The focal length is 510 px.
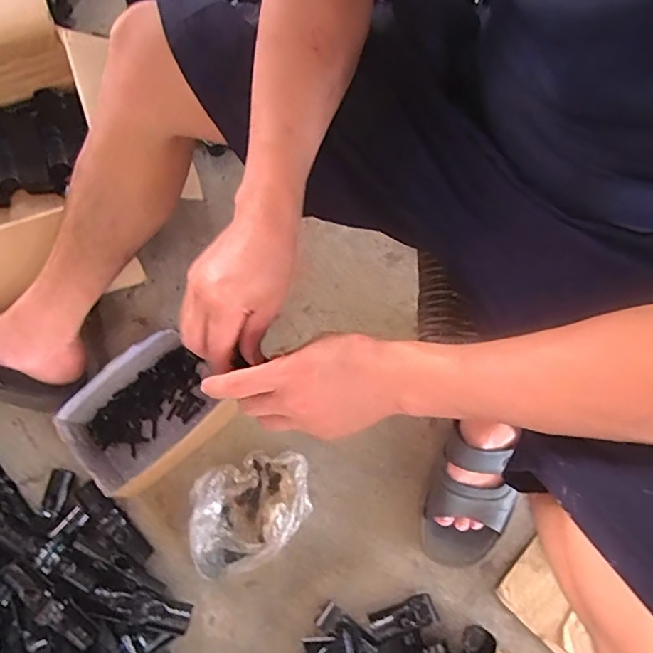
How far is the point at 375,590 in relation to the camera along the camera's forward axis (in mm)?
660

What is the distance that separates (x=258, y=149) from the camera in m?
0.431

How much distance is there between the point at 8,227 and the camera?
67.9 centimetres

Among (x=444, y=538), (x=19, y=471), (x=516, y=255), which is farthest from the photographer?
(x=19, y=471)

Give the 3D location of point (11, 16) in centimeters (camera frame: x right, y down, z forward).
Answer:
(-46.8, -46.1, 76.5)

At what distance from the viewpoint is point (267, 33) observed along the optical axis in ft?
1.412

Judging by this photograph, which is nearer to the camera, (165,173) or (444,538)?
(165,173)

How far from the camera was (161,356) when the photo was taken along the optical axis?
2.425 feet

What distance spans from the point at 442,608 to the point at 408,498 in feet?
0.447

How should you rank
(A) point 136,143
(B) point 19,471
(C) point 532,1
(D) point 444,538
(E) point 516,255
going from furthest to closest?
(B) point 19,471 → (D) point 444,538 → (A) point 136,143 → (E) point 516,255 → (C) point 532,1

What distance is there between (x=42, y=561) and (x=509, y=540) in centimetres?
59.0

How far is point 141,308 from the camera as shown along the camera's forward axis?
0.783 metres

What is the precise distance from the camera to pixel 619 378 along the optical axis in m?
0.306

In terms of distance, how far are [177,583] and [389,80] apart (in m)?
0.662

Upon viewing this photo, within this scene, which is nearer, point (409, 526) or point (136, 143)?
point (136, 143)

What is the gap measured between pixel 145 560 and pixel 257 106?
58.5 cm

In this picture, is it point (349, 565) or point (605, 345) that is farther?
point (349, 565)

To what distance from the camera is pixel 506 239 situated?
1.462 ft

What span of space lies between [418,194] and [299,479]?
0.396 m

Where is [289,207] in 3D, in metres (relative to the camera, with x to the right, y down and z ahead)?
(-0.032, -0.101, 0.437)

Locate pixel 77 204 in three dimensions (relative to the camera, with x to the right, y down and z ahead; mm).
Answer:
(-284, -139, 586)

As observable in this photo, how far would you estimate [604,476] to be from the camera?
342mm

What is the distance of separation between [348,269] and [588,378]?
0.498 meters
